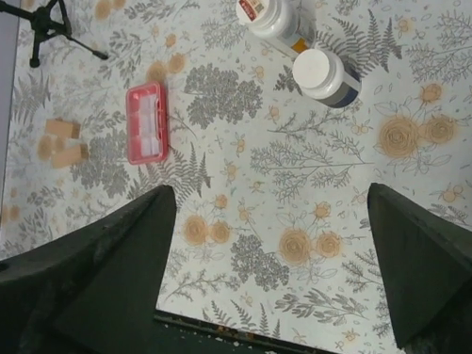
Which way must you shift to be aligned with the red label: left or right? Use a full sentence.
The red label is positioned to the gripper's left.
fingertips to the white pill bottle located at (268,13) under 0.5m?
yes
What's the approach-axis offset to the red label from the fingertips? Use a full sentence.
Looking down the gripper's axis, the fingertips are behind the red label by 0.290m.
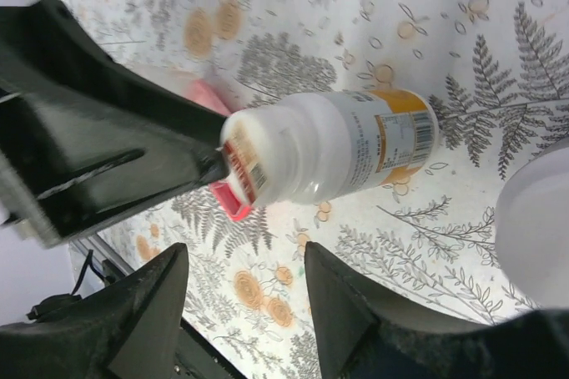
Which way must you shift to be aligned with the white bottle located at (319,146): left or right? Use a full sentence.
The white bottle located at (319,146) is positioned to the gripper's right.
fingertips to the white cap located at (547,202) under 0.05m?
no
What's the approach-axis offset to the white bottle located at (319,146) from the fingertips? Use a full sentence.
Looking down the gripper's axis, the fingertips are behind the white bottle located at (319,146) by 0.025m.
